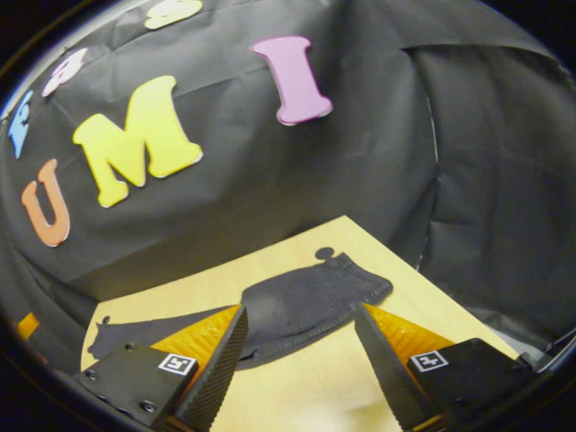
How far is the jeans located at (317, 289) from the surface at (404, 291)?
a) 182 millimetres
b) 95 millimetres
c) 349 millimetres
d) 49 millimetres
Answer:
a
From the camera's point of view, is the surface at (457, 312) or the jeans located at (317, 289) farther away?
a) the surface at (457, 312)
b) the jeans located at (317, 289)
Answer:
b
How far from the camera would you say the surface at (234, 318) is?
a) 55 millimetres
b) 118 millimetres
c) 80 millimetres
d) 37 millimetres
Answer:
b
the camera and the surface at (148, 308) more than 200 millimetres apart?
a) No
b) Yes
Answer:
b
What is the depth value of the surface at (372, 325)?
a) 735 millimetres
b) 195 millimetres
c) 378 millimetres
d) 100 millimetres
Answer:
d
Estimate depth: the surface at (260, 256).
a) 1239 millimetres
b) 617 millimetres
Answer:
b
